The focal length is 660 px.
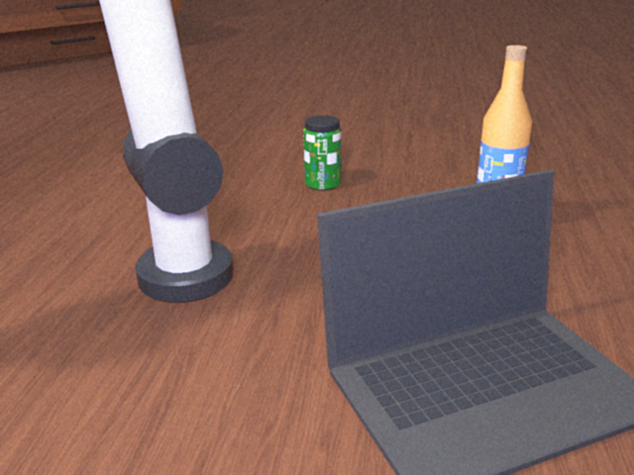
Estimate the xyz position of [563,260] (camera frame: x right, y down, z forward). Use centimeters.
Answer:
(38.5, 3.6, 102.5)

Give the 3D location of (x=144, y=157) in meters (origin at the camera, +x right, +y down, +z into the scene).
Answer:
(-0.223, -0.103, 0.845)

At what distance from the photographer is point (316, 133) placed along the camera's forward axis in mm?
1231

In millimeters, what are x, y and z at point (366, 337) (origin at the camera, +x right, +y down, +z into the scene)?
(59, 121, 787)

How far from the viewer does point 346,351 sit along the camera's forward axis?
0.783 metres

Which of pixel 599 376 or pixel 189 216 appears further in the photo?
pixel 189 216

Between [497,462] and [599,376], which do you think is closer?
[497,462]

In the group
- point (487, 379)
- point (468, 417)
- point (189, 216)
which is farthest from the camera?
point (189, 216)

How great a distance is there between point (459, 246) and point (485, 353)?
0.135 m

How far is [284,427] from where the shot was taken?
714 mm

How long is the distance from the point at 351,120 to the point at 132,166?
35.02 inches

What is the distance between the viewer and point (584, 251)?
105.0 centimetres

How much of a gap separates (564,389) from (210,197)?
50.5 cm

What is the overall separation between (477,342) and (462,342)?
0.020 metres

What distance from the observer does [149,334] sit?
2.851 feet

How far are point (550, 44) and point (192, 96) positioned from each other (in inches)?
55.52

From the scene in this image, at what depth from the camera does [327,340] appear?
773mm

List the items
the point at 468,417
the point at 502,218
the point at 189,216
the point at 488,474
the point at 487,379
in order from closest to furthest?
the point at 488,474 < the point at 468,417 < the point at 487,379 < the point at 502,218 < the point at 189,216

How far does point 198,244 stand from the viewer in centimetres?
93.8

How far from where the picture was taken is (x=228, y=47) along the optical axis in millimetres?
2518

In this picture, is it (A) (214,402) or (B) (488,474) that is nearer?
(B) (488,474)

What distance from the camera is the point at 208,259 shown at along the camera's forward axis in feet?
3.169

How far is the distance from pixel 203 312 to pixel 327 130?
47.1 cm
